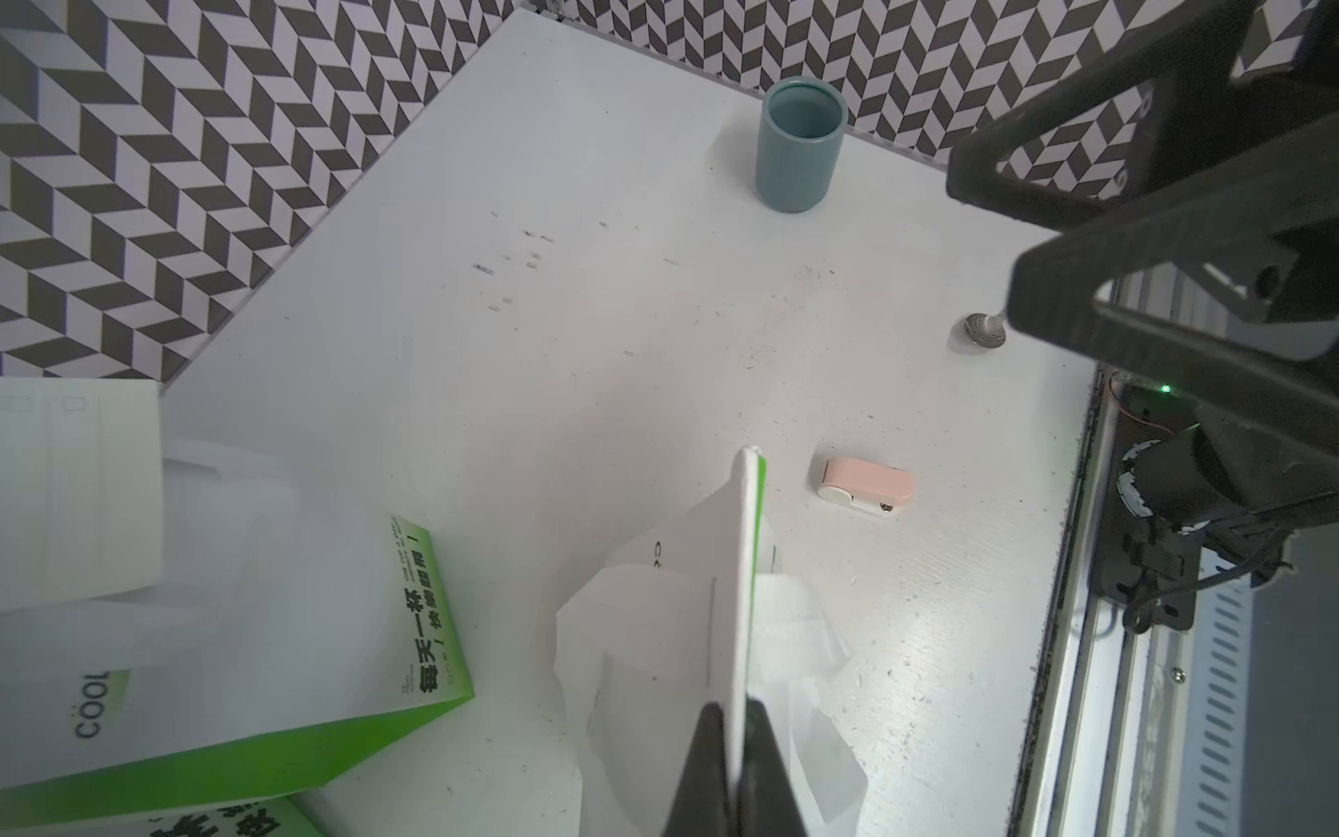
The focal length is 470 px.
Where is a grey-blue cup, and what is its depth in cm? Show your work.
Pixel: (802, 129)
Opposite edges: (758, 139), (839, 151)
Apparent size = √((839 - 758)² + (151 - 139)²) = 82 px
True size ≈ 7.1 cm
Distance from the camera = focal length × true size / apparent size = 470 × 7.1 / 82 = 40.7 cm
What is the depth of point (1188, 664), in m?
0.338
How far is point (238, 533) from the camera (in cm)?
18.7
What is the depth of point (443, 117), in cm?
48.2
